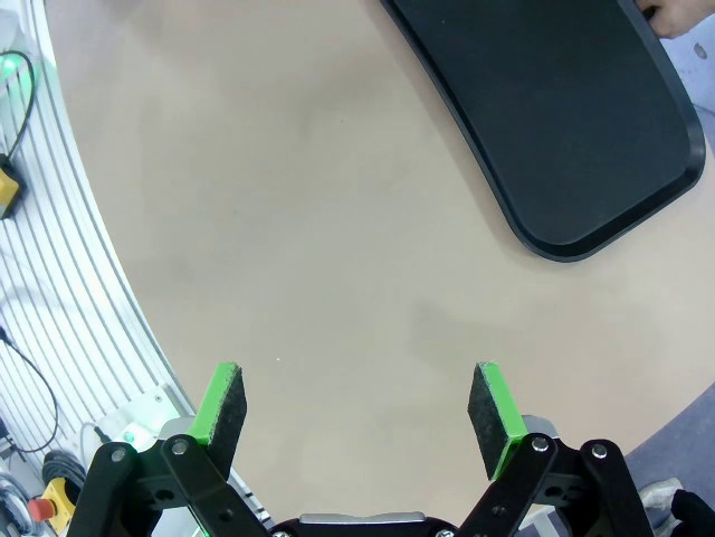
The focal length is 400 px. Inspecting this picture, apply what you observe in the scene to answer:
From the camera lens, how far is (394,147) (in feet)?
1.043

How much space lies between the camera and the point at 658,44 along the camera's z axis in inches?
11.56

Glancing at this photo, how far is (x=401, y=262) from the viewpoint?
0.327 meters

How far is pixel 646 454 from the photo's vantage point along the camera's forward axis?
1.214m

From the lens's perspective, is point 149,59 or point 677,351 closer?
point 149,59

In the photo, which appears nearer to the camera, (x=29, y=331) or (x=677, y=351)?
(x=677, y=351)

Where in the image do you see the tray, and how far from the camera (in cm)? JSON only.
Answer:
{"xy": [559, 106], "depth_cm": 30.8}

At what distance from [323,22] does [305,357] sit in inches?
11.55

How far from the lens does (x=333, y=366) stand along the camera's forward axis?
1.104 feet

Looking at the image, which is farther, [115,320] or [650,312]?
[115,320]

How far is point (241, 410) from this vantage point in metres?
0.123

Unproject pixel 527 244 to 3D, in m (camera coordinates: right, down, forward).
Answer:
(0.140, -0.027, 0.313)

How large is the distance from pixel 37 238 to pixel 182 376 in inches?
14.68

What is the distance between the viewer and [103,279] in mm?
468

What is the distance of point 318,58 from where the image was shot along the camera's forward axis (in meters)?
0.311

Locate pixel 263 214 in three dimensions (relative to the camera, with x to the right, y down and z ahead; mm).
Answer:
(-79, -52, 324)

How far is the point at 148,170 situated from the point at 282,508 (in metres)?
0.346

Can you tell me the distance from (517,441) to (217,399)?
8.4 centimetres
